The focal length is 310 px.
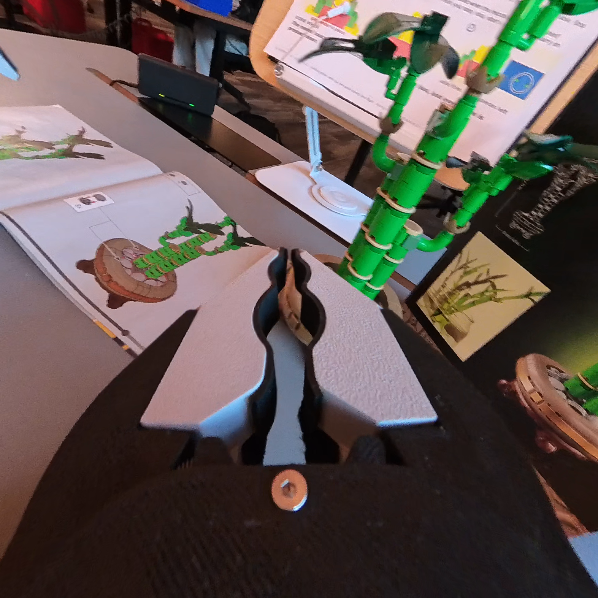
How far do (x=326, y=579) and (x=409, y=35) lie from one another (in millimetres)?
399

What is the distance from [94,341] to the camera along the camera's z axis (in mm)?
200

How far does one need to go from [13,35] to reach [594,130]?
0.828 meters

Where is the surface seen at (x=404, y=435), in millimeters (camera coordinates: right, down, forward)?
(21, 27, 65)

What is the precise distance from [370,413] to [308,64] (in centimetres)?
38.1

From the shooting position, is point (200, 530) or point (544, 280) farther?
point (544, 280)

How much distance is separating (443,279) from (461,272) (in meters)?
0.018

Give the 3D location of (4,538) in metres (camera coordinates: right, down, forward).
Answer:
(-0.123, 0.098, 0.134)

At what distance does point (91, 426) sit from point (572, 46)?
40.0 centimetres

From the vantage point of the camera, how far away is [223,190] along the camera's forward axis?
14.93 inches

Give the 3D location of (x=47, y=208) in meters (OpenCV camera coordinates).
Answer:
(-0.200, -0.074, 0.234)

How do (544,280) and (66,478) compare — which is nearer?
(66,478)

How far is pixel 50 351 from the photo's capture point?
0.611 ft

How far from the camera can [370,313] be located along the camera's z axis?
0.094 meters

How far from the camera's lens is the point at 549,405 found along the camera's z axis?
21.0cm

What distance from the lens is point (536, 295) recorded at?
209 millimetres

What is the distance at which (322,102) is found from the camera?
1.025ft

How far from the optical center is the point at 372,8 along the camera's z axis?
0.292m

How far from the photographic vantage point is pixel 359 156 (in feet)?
6.025

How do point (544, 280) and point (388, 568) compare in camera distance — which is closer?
point (388, 568)

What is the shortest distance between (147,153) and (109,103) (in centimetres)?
15.5
